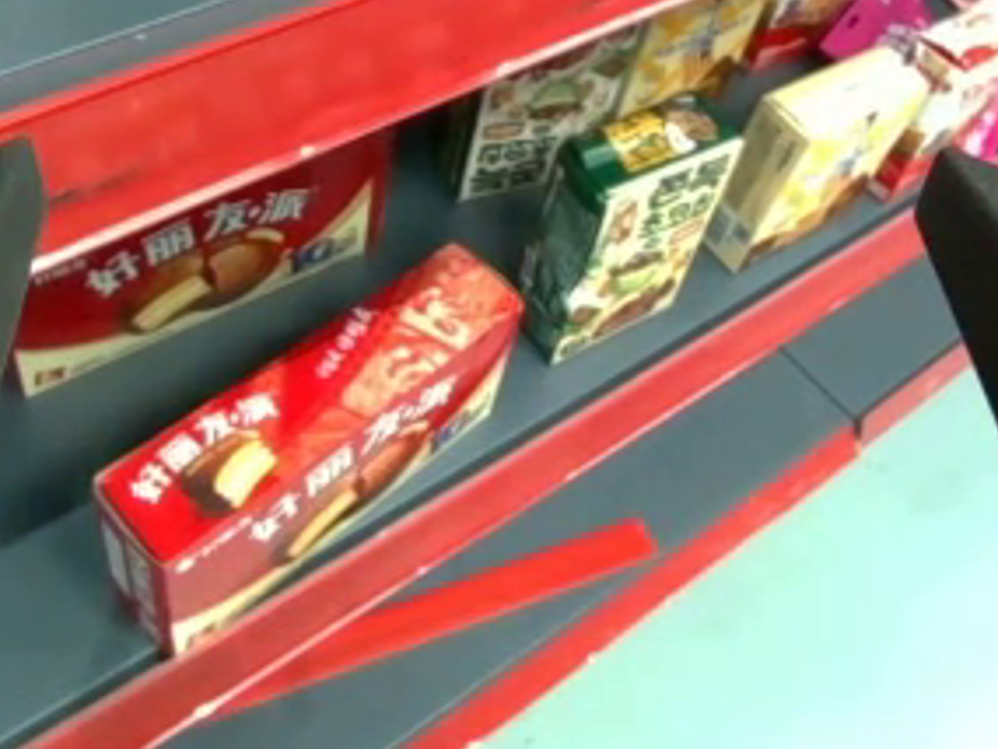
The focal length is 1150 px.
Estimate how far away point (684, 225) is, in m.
0.713
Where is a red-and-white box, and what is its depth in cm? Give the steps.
Pixel: (253, 481)
Edges: (114, 580), (519, 311)
Span in pixels = sqrt((519 - 114)^2 + (580 - 311)^2) = 486 px
True span: about 27.3 cm
Depth = focal length * true span / span in pixels = 1150 * 27.3 / 486 = 64.6 cm
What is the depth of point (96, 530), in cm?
67.1
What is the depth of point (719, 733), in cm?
117.6
